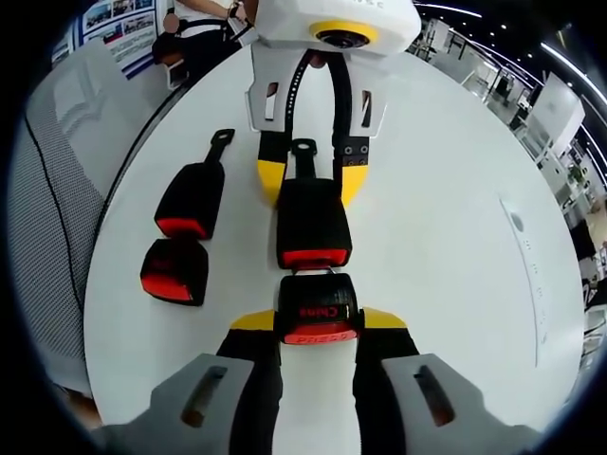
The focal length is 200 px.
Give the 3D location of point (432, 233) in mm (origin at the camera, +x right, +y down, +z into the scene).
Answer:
(123, 5, 178)

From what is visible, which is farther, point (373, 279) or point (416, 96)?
point (416, 96)

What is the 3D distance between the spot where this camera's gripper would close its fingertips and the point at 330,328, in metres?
0.015

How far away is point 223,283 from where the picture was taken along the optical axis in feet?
0.460

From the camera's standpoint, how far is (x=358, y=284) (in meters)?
0.149

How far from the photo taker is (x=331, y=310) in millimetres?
117

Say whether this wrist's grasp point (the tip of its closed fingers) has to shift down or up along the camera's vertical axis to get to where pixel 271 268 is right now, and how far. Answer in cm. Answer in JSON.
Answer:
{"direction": "up", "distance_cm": 3.1}

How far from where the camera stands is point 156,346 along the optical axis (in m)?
0.106

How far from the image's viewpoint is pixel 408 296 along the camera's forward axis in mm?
146

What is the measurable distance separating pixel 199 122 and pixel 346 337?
336 mm

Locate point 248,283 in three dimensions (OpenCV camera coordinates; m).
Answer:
(-0.046, 0.042, 0.143)

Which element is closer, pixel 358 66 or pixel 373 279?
pixel 358 66

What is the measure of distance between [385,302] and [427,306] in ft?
0.137

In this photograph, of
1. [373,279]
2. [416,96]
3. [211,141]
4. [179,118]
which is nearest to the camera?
[373,279]

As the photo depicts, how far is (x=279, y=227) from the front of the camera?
5.44 inches

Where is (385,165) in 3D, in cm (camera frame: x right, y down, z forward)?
(8.8, -7.4, 21.7)

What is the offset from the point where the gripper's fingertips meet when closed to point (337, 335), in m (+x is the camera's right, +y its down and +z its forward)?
(0.013, 0.006, -0.010)

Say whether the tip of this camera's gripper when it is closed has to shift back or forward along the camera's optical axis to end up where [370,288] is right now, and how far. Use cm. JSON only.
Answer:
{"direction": "forward", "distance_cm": 2.2}

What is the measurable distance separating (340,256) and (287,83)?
0.121 m

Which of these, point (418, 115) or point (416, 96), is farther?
point (416, 96)

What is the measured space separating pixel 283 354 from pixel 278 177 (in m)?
0.129

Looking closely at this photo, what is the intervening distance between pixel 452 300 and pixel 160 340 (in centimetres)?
25.6

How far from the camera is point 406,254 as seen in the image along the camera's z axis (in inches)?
6.48

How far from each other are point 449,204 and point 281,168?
197 mm

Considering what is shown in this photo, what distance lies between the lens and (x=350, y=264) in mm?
156

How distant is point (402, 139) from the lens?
9.83 inches

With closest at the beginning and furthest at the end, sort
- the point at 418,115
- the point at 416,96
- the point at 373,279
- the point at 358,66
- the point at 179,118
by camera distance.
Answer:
the point at 358,66, the point at 373,279, the point at 179,118, the point at 418,115, the point at 416,96
